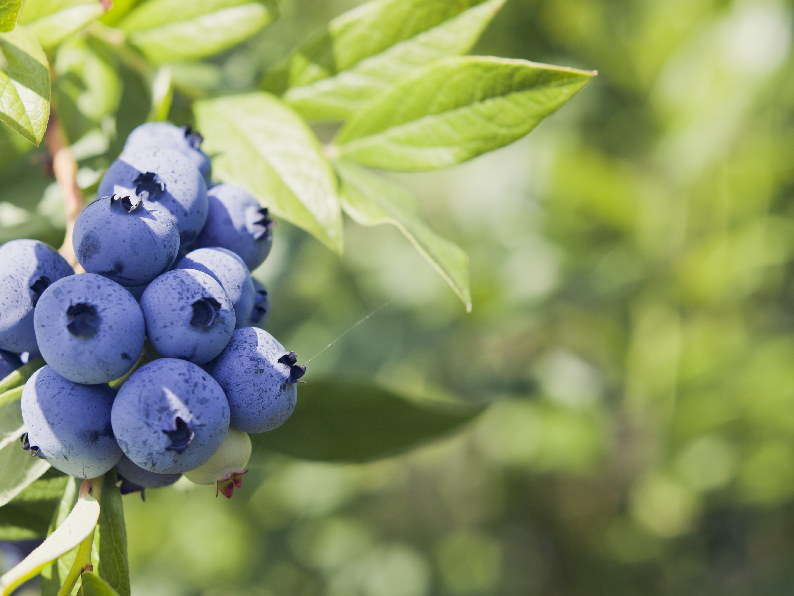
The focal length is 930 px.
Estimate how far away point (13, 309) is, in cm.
12.0
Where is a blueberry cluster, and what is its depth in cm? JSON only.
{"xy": [100, 328], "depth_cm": 11.1}
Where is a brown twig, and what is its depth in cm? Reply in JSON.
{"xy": [65, 183], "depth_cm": 14.2}
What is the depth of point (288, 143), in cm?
14.6
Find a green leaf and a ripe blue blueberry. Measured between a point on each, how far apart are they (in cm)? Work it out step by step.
Green leaf: at (457, 112), depth ≈ 14.6 cm
Ripe blue blueberry: at (170, 415), depth ≈ 11.1 cm
Offset across the image ≈ 5.9 cm
Depth offset = 14.6 - 11.1 = 3.5 cm
Total distance = √(offset across the image² + depth offset²) = √(5.9² + 3.5²) = 6.9 cm
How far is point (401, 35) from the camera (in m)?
0.15
